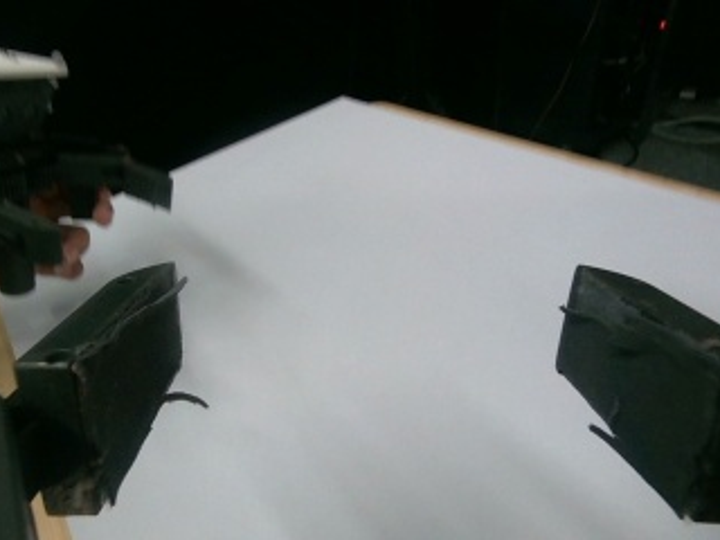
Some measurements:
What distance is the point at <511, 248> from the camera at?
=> Its depth is about 393 mm.
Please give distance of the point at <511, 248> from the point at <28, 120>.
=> Roughly 357 mm.
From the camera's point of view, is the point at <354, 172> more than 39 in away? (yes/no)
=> No
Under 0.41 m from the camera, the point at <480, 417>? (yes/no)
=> Yes
